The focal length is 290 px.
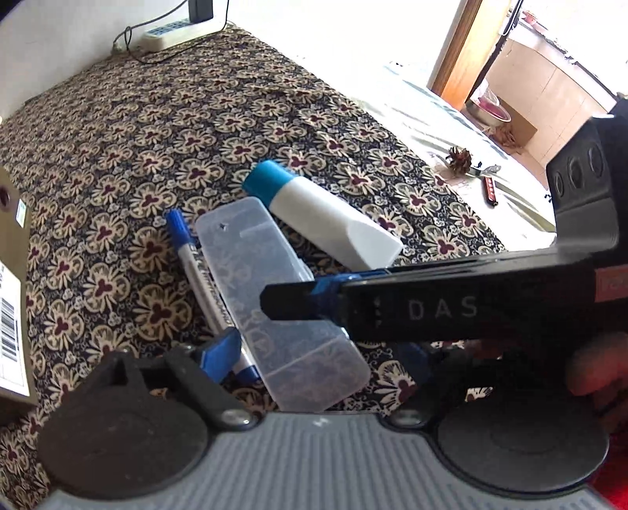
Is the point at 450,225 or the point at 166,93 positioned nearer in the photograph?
the point at 450,225

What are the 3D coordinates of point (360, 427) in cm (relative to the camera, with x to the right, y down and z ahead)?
(0.8, 3.8, 5.9)

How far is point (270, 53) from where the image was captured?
37.7cm

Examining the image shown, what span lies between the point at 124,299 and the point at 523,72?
2.672 metres

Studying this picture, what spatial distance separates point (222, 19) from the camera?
0.405 meters

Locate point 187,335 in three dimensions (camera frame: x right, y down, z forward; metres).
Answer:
(-0.085, 0.046, 0.163)

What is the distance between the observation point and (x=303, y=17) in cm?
57.6

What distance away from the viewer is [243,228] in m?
0.181

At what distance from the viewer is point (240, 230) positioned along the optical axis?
0.594 feet

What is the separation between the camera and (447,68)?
3.339 ft

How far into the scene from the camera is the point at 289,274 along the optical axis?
15.8cm

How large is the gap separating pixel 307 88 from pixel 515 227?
42.0cm

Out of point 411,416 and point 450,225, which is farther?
point 450,225

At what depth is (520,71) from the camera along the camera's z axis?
155.5 cm

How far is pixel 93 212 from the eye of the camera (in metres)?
0.193

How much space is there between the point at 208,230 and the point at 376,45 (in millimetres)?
967

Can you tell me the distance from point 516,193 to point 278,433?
612mm

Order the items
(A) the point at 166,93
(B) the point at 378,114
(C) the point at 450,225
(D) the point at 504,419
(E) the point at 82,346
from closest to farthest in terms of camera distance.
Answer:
(D) the point at 504,419
(E) the point at 82,346
(C) the point at 450,225
(A) the point at 166,93
(B) the point at 378,114

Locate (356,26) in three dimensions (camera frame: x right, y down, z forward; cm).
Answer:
(9.9, -72.1, 68.0)

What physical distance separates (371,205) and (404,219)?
0.098ft

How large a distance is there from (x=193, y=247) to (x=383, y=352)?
0.460 feet

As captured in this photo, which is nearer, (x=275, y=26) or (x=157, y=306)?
(x=157, y=306)

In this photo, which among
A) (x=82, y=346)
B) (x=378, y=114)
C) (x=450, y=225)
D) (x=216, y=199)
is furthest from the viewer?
(x=378, y=114)
